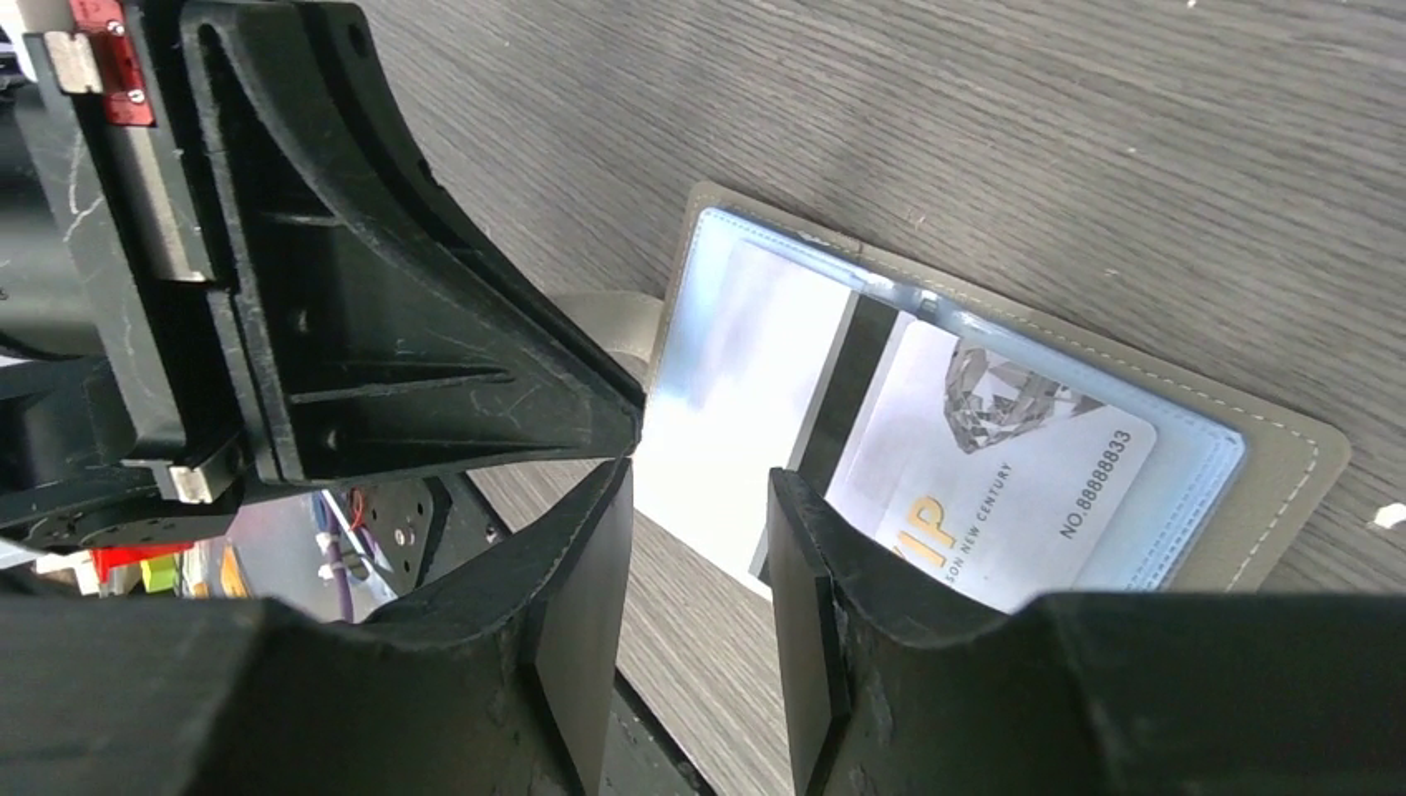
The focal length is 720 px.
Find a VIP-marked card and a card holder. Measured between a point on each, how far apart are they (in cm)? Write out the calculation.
VIP-marked card: at (989, 465), depth: about 15.4 cm
Card holder: at (1267, 455), depth: about 12.9 cm
Gap across the image: about 4.1 cm
Depth gap = 15.4 - 12.9 = 2.5 cm
Straight-line distance = sqrt(gap across the image^2 + depth gap^2) = sqrt(4.1^2 + 2.5^2) = 4.8 cm
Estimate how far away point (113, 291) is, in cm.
13.1
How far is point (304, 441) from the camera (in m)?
0.159
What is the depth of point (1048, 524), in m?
0.147
